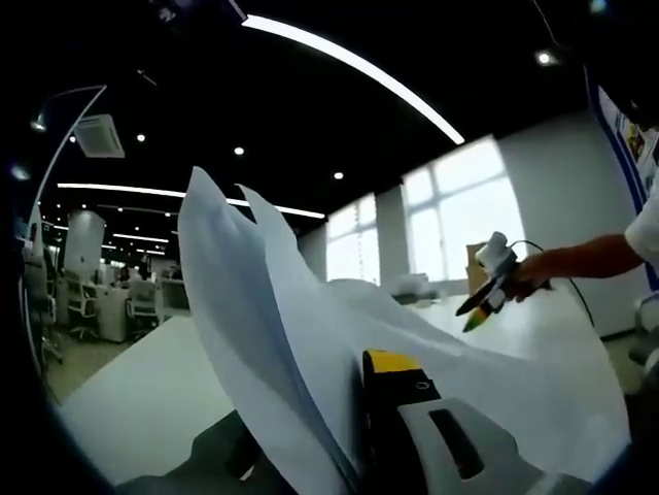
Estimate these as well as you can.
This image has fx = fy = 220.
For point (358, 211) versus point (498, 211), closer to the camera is point (498, 211).
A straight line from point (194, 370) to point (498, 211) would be 2.89 metres long.
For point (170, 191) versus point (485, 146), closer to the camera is point (485, 146).
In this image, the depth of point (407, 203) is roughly 3.38 metres.
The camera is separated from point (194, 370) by 0.23 metres.
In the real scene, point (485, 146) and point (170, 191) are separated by 5.19 metres, point to point.
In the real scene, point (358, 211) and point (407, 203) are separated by 1.26 metres, point to point.
